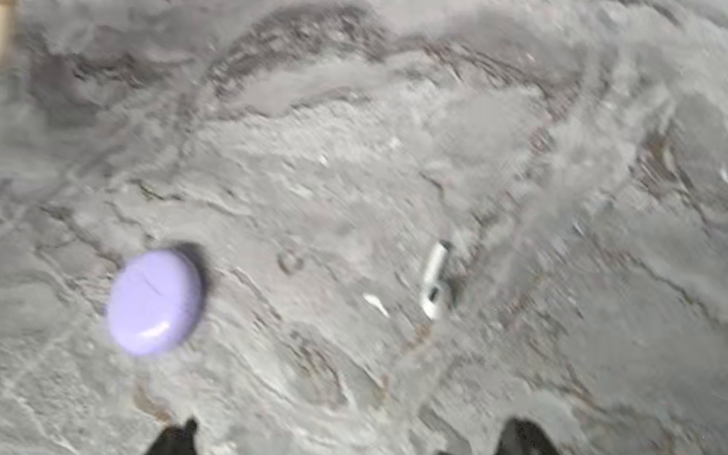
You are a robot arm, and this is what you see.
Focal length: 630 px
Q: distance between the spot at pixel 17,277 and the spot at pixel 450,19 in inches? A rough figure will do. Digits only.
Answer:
11
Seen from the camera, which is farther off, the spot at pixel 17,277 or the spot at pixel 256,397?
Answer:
spot at pixel 17,277
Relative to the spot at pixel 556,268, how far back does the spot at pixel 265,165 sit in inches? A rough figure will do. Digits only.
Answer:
3
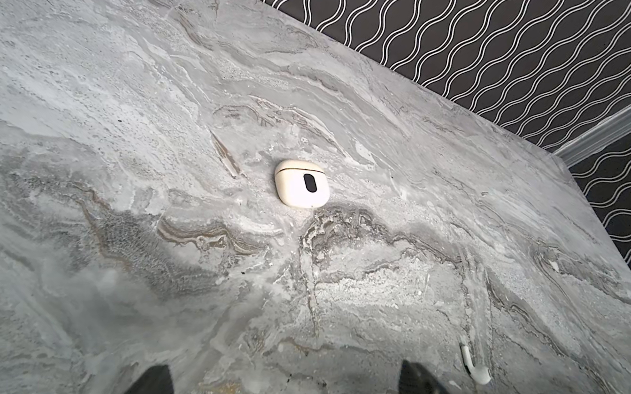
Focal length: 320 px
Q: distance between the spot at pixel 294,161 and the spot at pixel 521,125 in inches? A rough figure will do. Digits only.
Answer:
28
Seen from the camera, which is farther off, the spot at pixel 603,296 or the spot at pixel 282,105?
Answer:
spot at pixel 603,296
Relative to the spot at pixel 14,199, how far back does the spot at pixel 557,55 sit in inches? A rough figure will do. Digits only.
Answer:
19
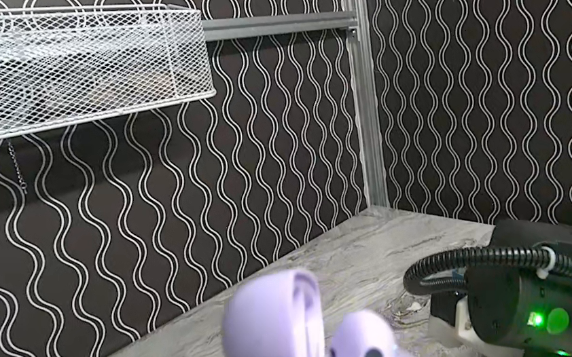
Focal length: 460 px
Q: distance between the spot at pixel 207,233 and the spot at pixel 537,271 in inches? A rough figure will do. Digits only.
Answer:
26
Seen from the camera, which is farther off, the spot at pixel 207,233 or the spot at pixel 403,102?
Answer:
spot at pixel 403,102
